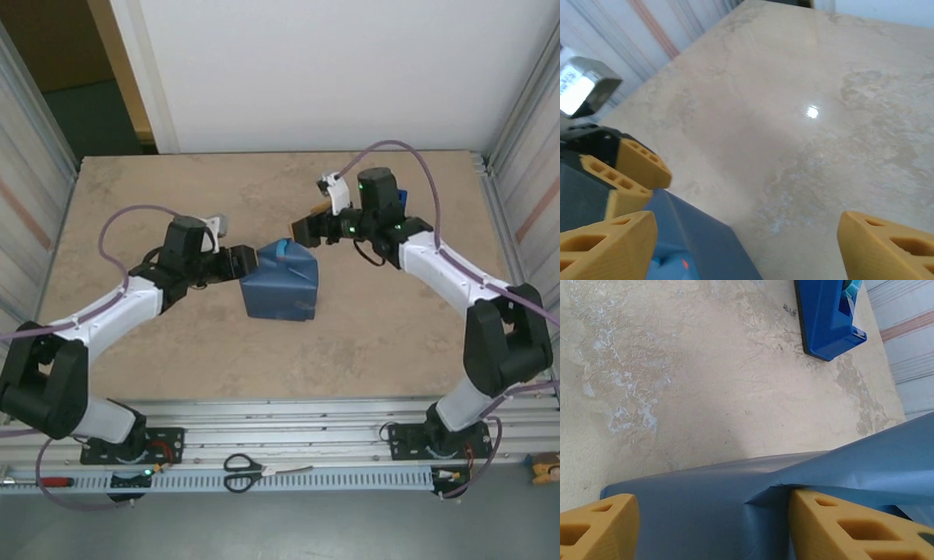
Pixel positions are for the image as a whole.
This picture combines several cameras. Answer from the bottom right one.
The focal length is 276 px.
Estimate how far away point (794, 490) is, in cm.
8.9
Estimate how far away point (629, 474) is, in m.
0.212
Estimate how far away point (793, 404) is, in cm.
35.4
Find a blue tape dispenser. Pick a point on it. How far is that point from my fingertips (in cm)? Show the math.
Where the fingertips would meet: at (710, 503), depth ≈ 9.4 cm
Blue tape dispenser: at (830, 299), depth ≈ 37.4 cm
Ahead = object depth - fingertip depth = 37.4 - 9.4 = 28.0 cm
Right of the fingertips ≈ 16.6 cm
Down from the fingertips ≈ -17.6 cm
Distance = √(ahead² + right² + down²) = √(28.0² + 16.6² + (-17.6)²) = 37.0 cm
